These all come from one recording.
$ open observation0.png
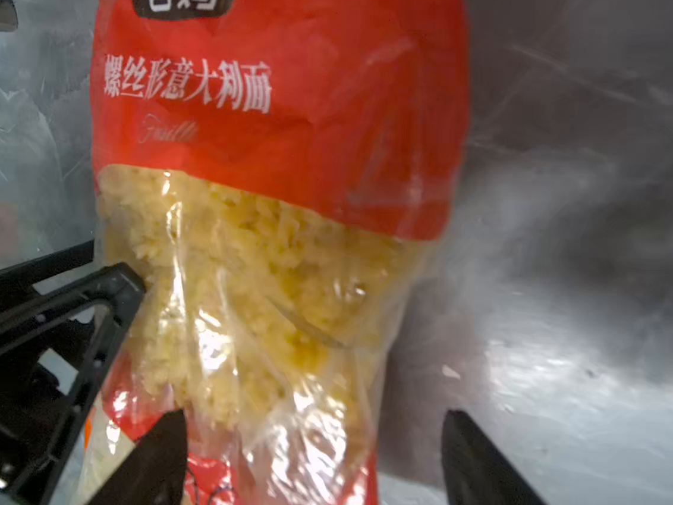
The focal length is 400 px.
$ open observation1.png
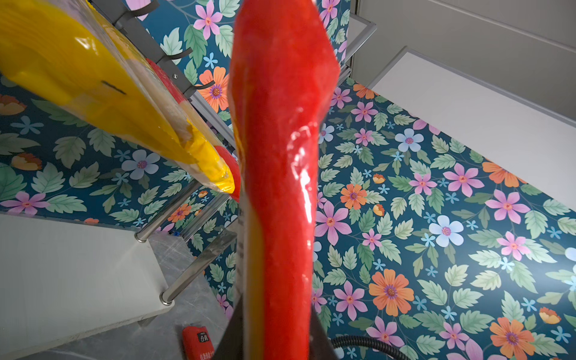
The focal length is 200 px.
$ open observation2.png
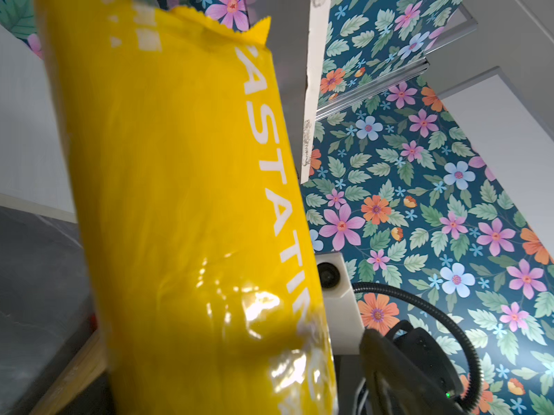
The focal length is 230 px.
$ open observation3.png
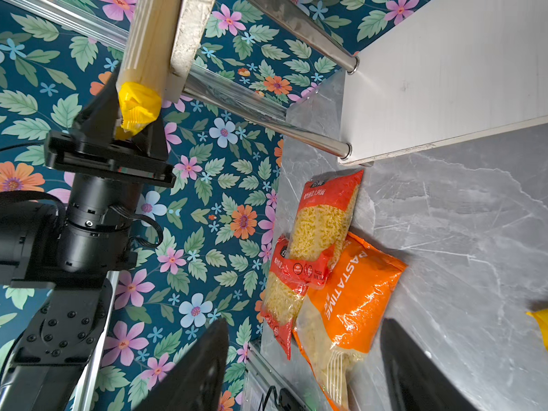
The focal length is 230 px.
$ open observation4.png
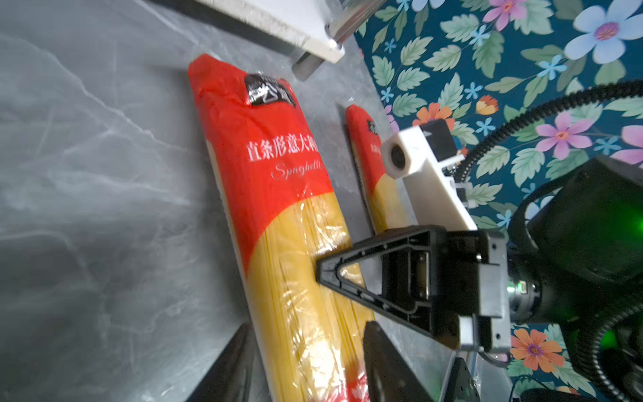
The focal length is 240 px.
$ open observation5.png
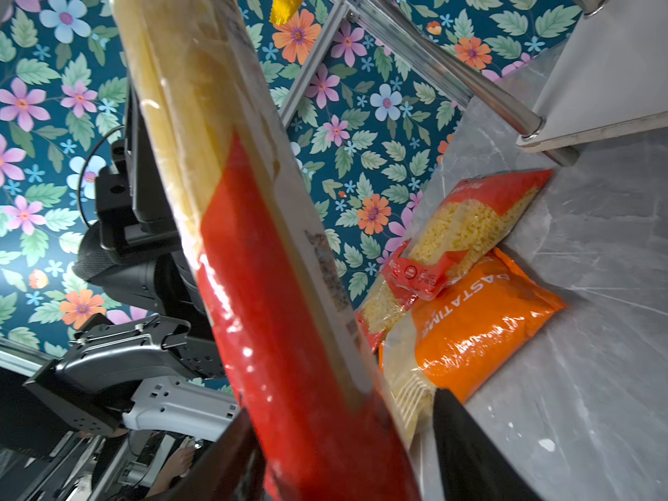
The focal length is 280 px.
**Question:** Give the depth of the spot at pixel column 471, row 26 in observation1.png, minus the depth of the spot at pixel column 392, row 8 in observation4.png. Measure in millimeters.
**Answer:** 736 mm.

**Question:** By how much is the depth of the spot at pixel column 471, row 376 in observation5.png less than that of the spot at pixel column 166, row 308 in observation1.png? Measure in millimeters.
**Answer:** 114 mm.

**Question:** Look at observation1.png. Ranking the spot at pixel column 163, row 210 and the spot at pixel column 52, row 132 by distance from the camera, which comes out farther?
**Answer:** The spot at pixel column 163, row 210.

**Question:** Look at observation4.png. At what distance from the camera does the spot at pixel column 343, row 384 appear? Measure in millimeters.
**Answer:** 142 mm.

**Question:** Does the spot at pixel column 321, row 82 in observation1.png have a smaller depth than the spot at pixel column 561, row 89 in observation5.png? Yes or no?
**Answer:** Yes.

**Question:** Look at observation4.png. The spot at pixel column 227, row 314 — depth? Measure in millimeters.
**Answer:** 166 mm.

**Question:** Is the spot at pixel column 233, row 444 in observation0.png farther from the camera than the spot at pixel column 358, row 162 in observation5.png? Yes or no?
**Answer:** No.

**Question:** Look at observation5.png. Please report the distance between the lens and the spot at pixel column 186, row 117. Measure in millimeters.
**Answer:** 73 mm.

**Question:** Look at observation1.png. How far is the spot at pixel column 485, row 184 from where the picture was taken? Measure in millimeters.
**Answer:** 612 mm.

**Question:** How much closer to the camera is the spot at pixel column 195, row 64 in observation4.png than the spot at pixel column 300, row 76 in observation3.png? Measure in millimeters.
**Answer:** 474 mm.

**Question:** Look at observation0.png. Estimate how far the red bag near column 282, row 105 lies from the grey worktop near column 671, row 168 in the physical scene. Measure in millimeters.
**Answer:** 98 mm.

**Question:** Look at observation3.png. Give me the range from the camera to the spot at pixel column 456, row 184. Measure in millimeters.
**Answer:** 289 mm.

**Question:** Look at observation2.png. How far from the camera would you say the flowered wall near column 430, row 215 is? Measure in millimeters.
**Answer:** 733 mm.

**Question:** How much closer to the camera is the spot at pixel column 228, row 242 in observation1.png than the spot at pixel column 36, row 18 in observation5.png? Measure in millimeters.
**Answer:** 159 mm.

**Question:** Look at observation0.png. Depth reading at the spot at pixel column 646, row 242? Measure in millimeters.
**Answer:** 110 mm.

